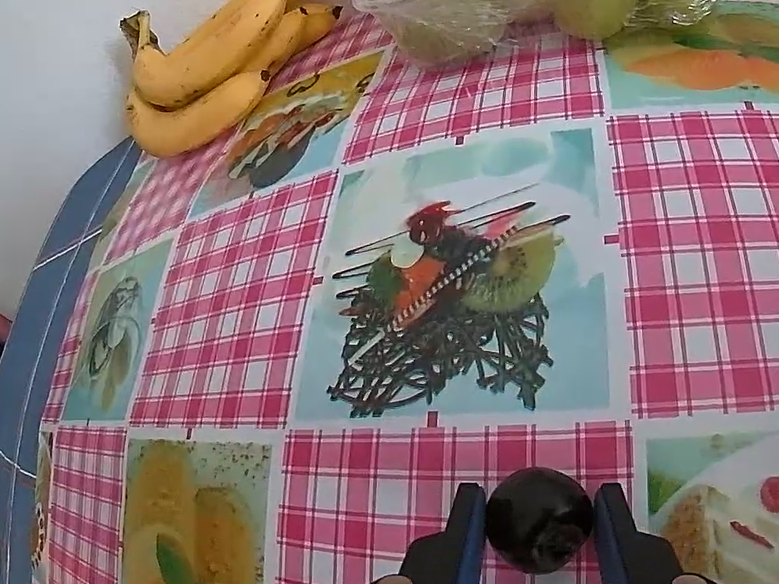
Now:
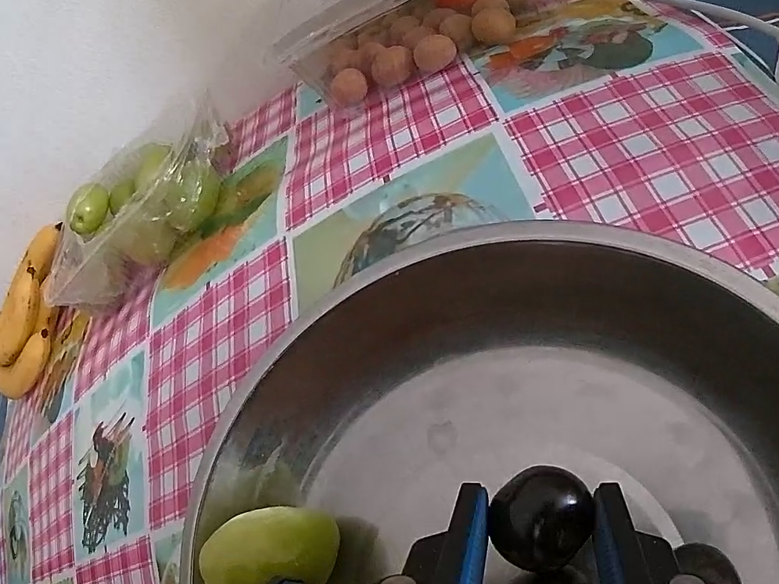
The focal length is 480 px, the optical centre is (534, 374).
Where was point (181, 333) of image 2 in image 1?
[700, 139]
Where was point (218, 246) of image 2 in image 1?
[750, 69]
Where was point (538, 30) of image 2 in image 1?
out of view
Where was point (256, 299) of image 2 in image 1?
out of view
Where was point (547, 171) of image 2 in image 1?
out of view
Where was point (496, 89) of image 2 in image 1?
out of view
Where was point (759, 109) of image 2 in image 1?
out of view
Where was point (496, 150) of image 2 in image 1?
out of view
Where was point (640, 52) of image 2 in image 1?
out of view
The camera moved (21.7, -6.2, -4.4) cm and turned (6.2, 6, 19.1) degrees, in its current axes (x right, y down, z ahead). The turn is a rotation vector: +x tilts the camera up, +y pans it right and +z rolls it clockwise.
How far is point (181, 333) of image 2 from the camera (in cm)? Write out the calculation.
Same point in image 1: (700, 139)
Lens distortion: too large to triangulate
Depth ~ 21.8 cm
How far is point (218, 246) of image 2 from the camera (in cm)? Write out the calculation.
Same point in image 1: (750, 69)
Lens distortion: too large to triangulate
Depth ~ 23.1 cm
